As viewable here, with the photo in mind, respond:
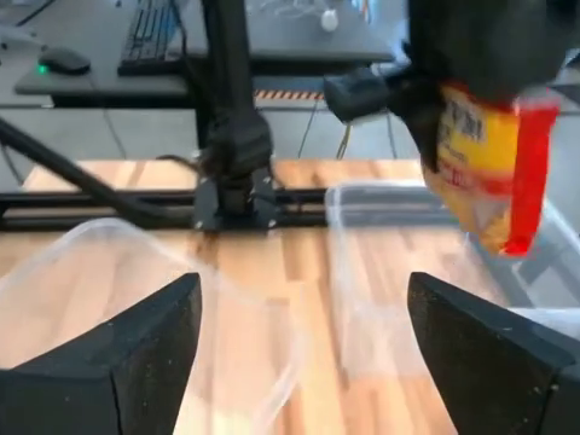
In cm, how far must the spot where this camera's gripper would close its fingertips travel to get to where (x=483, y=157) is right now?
20.2

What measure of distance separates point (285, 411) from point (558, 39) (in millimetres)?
383

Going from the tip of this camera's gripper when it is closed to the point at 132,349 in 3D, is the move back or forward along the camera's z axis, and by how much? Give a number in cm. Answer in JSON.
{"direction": "back", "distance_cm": 4.6}

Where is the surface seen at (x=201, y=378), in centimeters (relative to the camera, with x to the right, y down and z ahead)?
(-9.7, 17.6, 42.3)

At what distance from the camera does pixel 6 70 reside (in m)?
2.784

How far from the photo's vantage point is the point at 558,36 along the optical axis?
0.216 meters

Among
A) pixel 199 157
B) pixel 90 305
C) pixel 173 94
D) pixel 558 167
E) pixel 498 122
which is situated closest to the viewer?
pixel 498 122

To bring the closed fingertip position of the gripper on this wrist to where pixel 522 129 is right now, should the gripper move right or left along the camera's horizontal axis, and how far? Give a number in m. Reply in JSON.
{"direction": "right", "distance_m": 0.131}

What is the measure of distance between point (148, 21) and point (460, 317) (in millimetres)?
1129

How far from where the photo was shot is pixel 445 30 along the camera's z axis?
247 mm

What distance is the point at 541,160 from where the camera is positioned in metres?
0.245

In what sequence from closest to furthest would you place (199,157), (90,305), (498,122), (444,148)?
1. (498,122)
2. (444,148)
3. (90,305)
4. (199,157)

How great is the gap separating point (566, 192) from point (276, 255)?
7.413ft

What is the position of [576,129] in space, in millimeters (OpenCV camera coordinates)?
(1985, -606, 2782)

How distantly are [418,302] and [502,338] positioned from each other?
31 millimetres

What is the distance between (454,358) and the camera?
0.086 metres

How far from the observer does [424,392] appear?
0.433m

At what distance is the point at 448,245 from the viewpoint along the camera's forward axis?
61.1 centimetres

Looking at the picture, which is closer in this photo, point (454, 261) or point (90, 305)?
point (90, 305)

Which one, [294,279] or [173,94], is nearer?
[294,279]

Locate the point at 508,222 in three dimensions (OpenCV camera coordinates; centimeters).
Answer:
(14.9, 0.4, 27.3)

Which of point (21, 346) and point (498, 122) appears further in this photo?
point (21, 346)

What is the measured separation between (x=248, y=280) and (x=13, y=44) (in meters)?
3.796

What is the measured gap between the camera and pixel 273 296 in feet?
1.682

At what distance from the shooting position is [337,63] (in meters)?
0.824

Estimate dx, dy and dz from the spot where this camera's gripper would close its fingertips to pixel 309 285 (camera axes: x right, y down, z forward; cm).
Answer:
(2.1, 7.3, 42.2)
